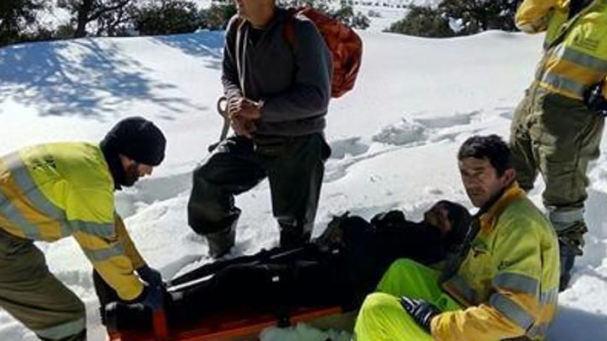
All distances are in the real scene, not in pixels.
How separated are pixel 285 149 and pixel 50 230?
1239mm

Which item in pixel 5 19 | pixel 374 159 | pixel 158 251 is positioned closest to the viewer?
pixel 158 251

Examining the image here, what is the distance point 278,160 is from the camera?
365 cm

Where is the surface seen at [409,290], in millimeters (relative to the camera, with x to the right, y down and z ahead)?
(435, 491, 3108)

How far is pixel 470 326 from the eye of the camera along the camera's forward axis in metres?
2.60

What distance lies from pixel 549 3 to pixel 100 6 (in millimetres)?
14426

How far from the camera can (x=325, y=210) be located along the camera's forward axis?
4809 mm

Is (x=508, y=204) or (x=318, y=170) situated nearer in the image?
(x=508, y=204)

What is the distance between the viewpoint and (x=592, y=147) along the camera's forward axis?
11.3 ft

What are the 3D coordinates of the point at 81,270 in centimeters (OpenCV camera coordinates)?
(-118, 54, 405)

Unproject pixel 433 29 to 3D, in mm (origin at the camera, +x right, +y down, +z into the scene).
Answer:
(2981, -3238, 17504)

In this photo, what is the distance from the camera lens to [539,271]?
262 cm

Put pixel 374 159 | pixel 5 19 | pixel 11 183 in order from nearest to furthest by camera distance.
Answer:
pixel 11 183 → pixel 374 159 → pixel 5 19

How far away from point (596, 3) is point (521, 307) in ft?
4.88

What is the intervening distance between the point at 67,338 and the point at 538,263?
1.80m

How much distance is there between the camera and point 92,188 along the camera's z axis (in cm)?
267

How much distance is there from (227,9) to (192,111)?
9862mm

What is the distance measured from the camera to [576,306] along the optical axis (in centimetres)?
339

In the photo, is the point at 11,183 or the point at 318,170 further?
the point at 318,170

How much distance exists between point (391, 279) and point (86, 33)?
48.6ft

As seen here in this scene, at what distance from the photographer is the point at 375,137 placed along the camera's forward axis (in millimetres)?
6210

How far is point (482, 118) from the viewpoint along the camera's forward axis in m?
6.70
